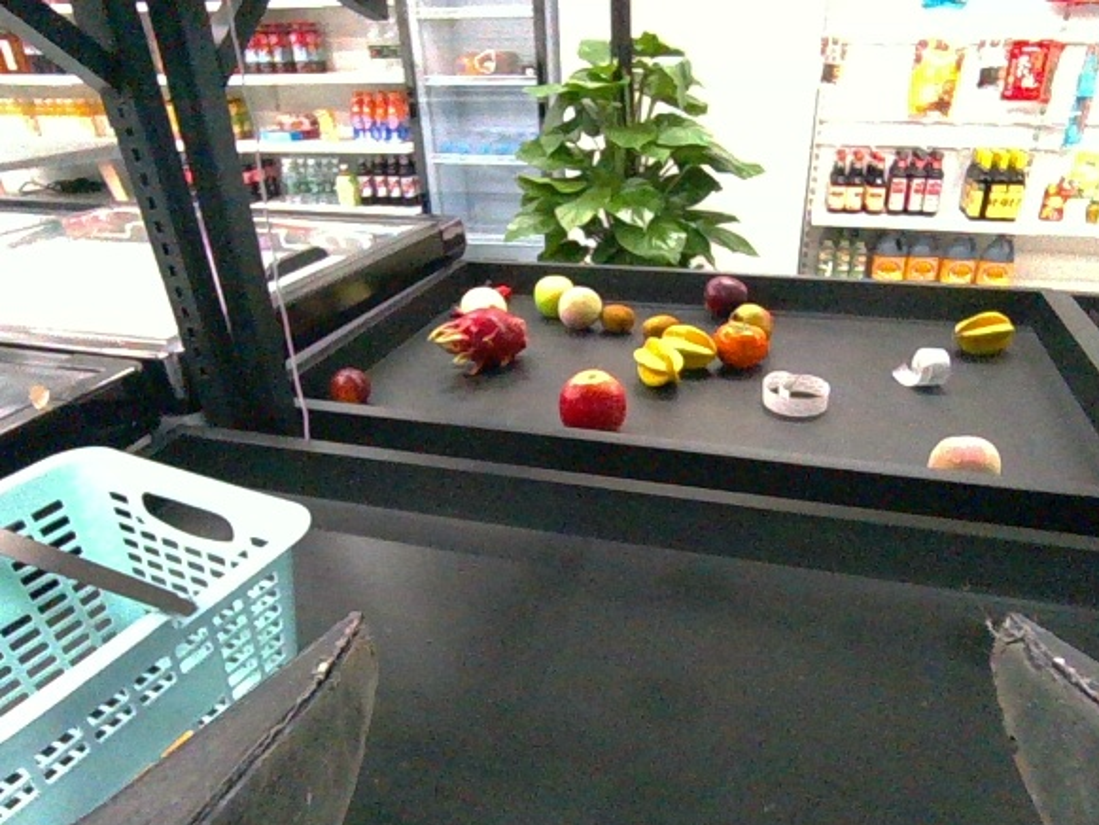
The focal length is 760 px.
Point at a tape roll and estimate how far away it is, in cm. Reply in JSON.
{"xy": [791, 396], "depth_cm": 110.2}
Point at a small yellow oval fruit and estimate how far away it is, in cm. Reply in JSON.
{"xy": [657, 322], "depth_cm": 128.8}
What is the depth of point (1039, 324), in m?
1.362
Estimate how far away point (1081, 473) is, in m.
0.947
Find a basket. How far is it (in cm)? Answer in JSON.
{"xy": [106, 676], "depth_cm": 42.0}
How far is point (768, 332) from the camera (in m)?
1.271
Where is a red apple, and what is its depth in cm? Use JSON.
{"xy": [594, 396], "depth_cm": 100.9}
